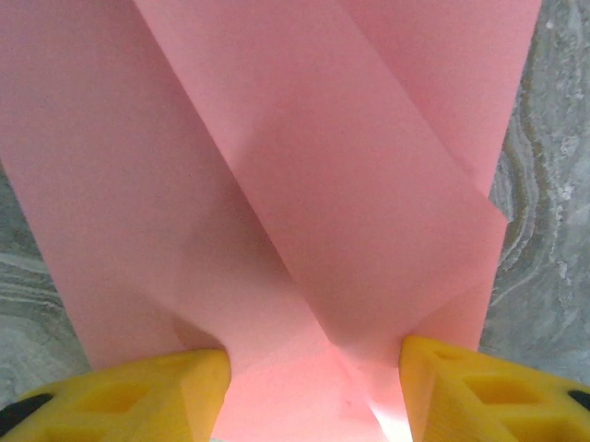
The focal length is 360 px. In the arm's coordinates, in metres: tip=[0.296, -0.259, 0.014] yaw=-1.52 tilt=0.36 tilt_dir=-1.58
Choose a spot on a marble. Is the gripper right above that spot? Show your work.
Marble: at (537, 324)
Where the gripper would land: (301, 350)
Offset right in the picture ≈ 0.093 m
Offset up in the picture ≈ -0.023 m (as if seen from straight overhead; perspective puts the point's pixel above the landing spot)
Picture right, in the arm's axes = (cos(yaw), sin(yaw)) = (cos(-1.52), sin(-1.52)) = (0.051, -0.999)
Picture up, in the arm's axes = (-sin(yaw), cos(yaw)) = (0.999, 0.051)
Move = offset right * picture right + offset up * picture up = 0.093 * (0.051, -0.999) + (-0.023) * (0.999, 0.051) = (-0.018, -0.094) m
New position = tip + move = (0.296, -0.259) + (-0.018, -0.094) = (0.278, -0.353) m
Distance to move = sqrt((-0.018)^2 + (-0.094)^2) = 0.096 m
Lined up (within 0.02 m)? 0.096 >= 0.02, so no
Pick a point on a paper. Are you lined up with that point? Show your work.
Paper: at (318, 230)
Where the gripper would land: (301, 350)
Offset right in the picture ≈ 0.004 m
Offset up in the picture ≈ 0.036 m
Picture right, in the arm's axes = (cos(yaw), sin(yaw)) = (cos(-1.52), sin(-1.52)) = (0.051, -0.999)
Picture up, in the arm's axes = (-sin(yaw), cos(yaw)) = (0.999, 0.051)
Move = offset right * picture right + offset up * picture up = 0.004 * (0.051, -0.999) + 0.036 * (0.999, 0.051) = (0.036, -0.002) m
New position = tip + move = (0.296, -0.259) + (0.036, -0.002) = (0.332, -0.261) m
Distance to move = sqrt(0.036^2 + (-0.002)^2) = 0.036 m
Lined up (within 0.02 m)? 0.036 >= 0.02, so no
